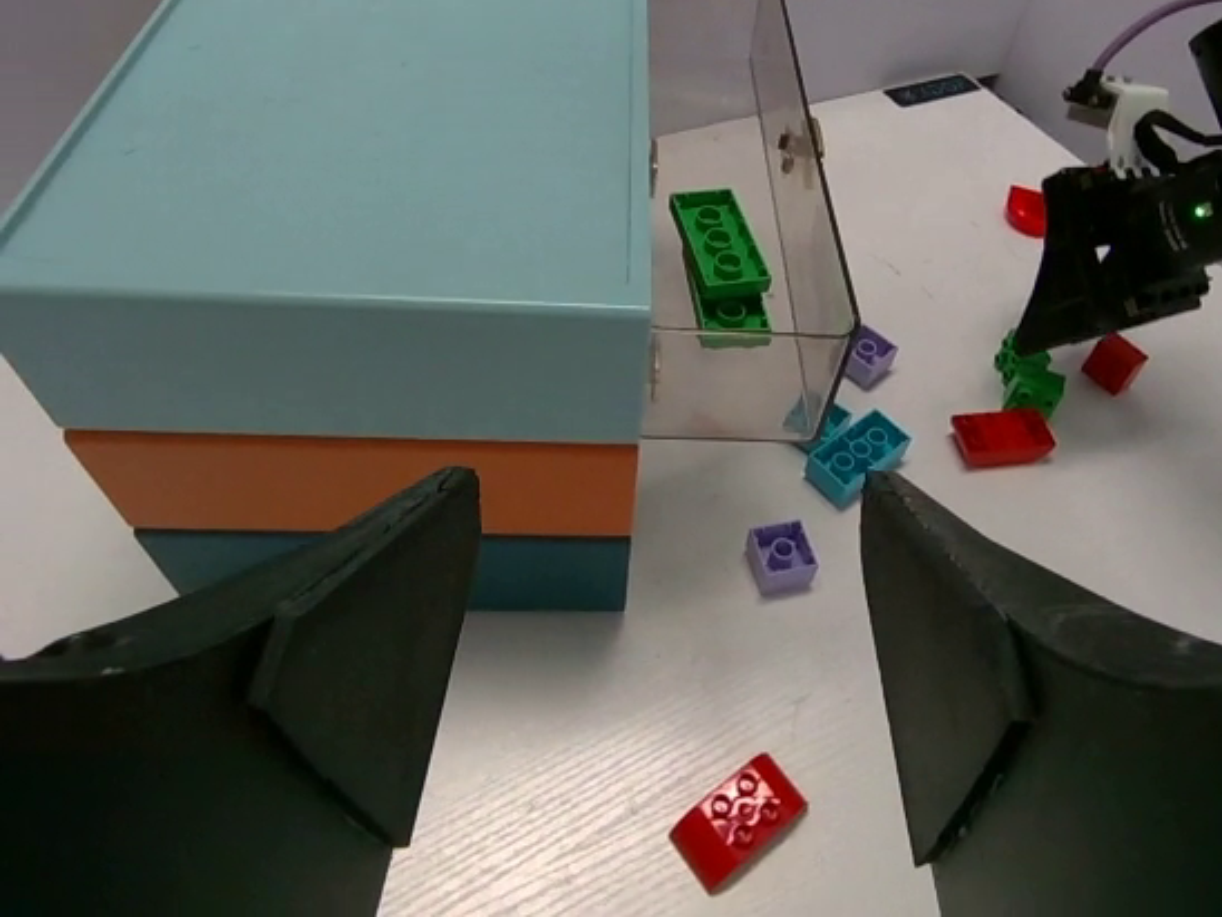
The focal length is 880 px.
[request] Figure out the length of the red lego seen at (745, 815). Measure in centimeters. Tell me briefly.
[reply] 5.9 centimetres, roughly.
[request] The red lego seen at (745, 815): how wide? Measure in centimeters. Tell me briefly.
[reply] 3.4 centimetres wide.
